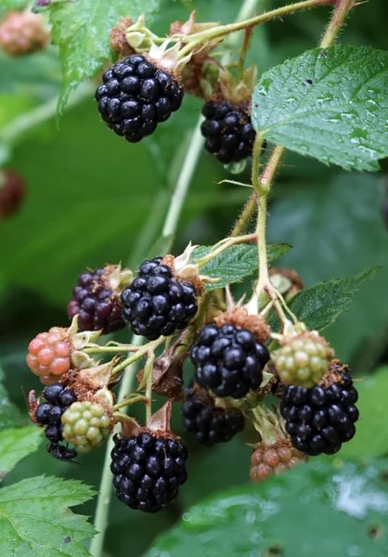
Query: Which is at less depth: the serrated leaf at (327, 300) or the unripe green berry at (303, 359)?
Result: unripe green berry
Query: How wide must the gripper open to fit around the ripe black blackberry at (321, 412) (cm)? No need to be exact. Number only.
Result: 2
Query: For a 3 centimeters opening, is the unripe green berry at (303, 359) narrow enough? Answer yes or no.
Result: Yes
